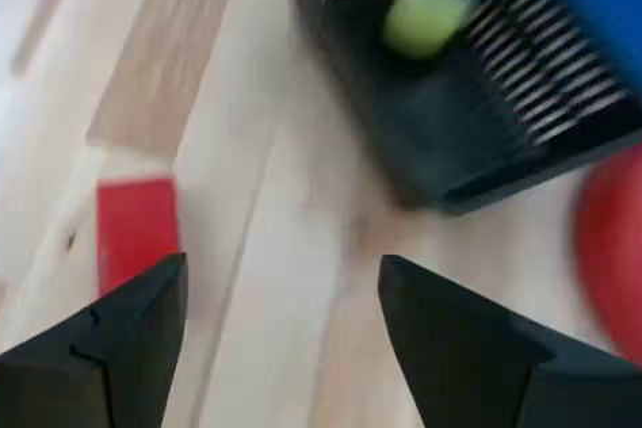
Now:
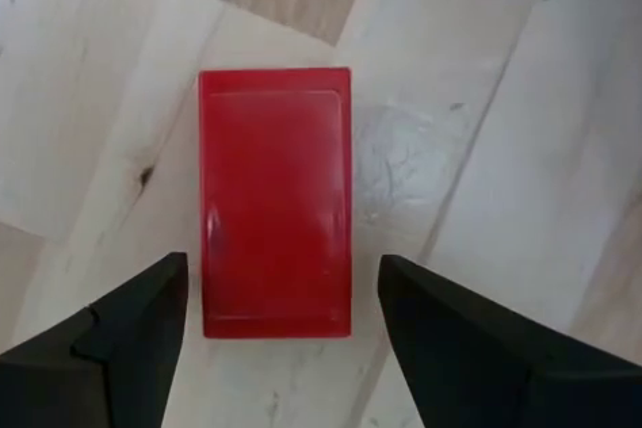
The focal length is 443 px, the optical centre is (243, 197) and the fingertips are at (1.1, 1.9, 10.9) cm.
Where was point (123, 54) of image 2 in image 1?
[58, 178]
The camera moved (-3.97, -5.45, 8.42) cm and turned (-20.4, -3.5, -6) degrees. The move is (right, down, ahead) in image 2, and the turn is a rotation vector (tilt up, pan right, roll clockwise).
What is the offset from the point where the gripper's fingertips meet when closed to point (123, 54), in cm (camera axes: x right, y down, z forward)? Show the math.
Match in image 1: (58, 178)
Lens distortion: small
With the camera's turn undone = (58, 178) rotated by (20.4, 3.5, 6) degrees = (86, -7)
Disparity in y = -7 − 54 = -61 px
Pixels from centre = -7 − 197 = -204 px
Depth = (focal length × move down − pixels from centre × move ahead) ÷ disparity = (443 × (-5.45) − (-204) × 8.42) ÷ (-61) = (-2414.35 − (-1717.68)) ÷ (-61) = -696.67 ÷ (-61) = 11.4 cm
Right of the camera = (x − centre x) × depth ÷ focal length = (123 − 243) × 11.4 ÷ 443 = -3.1 cm
Down from the camera = (y − centre y) × depth ÷ focal length = (54 − 197) × 11.4 ÷ 443 = -3.7 cm
From the fingertips = (right, down, depth) − fingertips = (-3.1, -3.7, 11.4) − (1.1, 1.9, 10.9) = (-4.2, -5.6, 0.5) cm
If I closed now, would that point be between the fingertips? no
